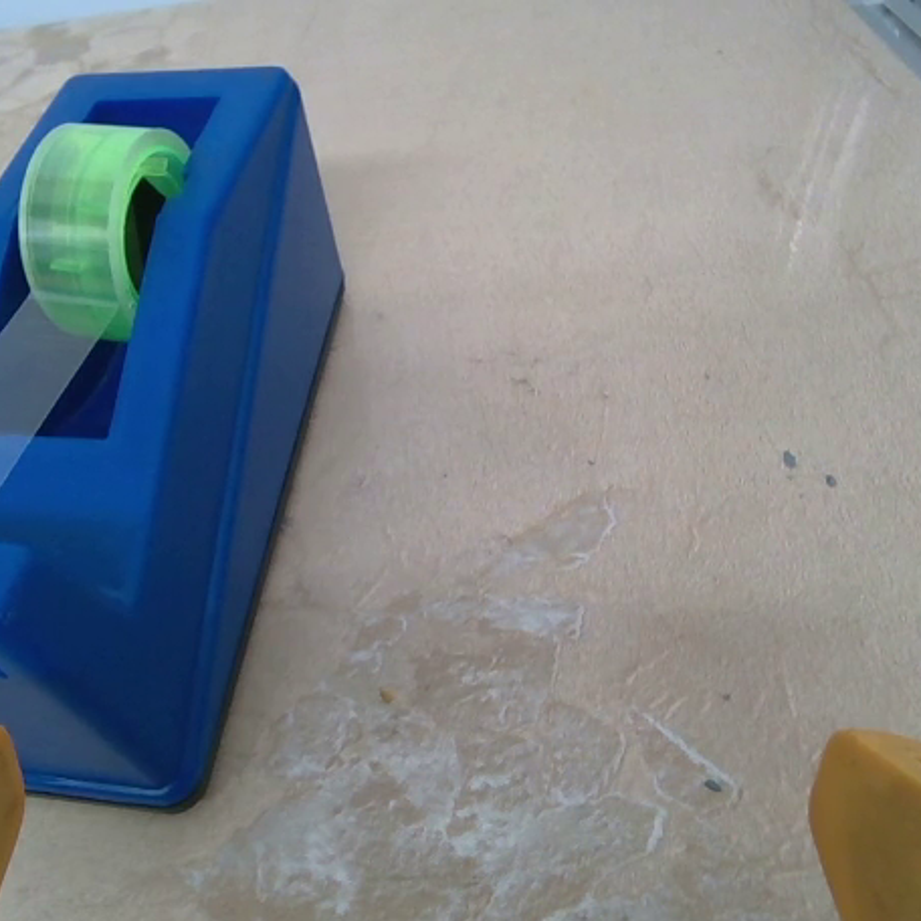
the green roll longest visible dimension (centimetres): 4.0
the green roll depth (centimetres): 14.3
